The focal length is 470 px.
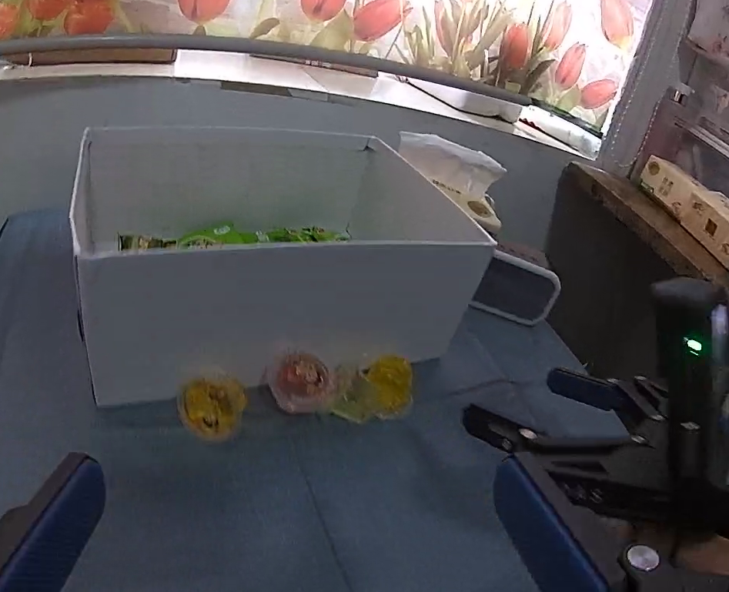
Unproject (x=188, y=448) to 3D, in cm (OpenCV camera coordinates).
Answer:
(-10.8, 9.5, 27.0)

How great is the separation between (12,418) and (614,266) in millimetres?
1194

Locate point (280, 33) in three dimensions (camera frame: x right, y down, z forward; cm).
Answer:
(-9.1, -31.5, 49.8)

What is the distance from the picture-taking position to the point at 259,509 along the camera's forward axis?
0.830 ft

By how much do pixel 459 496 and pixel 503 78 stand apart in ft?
2.072

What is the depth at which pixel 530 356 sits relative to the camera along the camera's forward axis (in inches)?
17.97

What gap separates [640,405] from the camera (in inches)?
9.95

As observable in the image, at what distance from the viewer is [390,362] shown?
1.145ft

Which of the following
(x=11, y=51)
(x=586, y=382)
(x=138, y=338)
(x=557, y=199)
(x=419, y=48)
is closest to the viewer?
(x=138, y=338)

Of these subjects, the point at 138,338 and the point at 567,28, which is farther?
the point at 567,28

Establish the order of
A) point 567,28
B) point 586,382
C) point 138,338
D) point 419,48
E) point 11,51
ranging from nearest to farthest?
1. point 138,338
2. point 586,382
3. point 11,51
4. point 419,48
5. point 567,28

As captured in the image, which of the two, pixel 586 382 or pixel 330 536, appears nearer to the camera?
pixel 330 536

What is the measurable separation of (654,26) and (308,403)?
2.948 feet

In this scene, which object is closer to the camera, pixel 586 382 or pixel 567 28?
pixel 586 382

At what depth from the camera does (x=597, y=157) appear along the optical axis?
2.687 ft

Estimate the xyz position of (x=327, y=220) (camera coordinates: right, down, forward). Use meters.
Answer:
(-0.040, -0.083, 0.517)

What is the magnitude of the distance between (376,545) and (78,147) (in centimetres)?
54.2

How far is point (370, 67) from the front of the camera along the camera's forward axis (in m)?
0.571

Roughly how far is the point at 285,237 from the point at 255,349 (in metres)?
0.186

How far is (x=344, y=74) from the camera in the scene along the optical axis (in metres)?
0.728

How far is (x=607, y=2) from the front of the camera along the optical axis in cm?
63.5

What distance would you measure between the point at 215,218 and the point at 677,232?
717mm

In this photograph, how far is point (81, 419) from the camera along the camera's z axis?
0.258m
